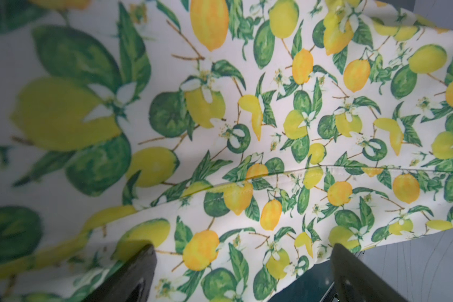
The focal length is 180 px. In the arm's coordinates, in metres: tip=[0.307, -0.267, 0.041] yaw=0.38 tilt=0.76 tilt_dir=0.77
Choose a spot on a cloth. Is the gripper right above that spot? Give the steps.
Cloth: pixel (245, 133)
Going straight down, the gripper lands at: (210, 232)
Error right in the picture ≈ 0.029 m
Error up in the picture ≈ 0.057 m
Picture right, in the arm's axes = (cos(yaw), sin(yaw)) = (cos(0.38), sin(0.38)) = (0.929, 0.371)
Picture up, in the arm's axes = (-sin(yaw), cos(yaw)) = (-0.371, 0.929)
Move = error right × picture right + error up × picture up = 0.029 × (0.929, 0.371) + 0.057 × (-0.371, 0.929) = (0.006, 0.064) m
New position = tip + move = (0.307, -0.267) + (0.006, 0.064) = (0.313, -0.203) m
Length of the move = √(0.006² + 0.064²) = 0.064 m
Lined up (within 0.02 m)? 0.064 ≥ 0.02, so no
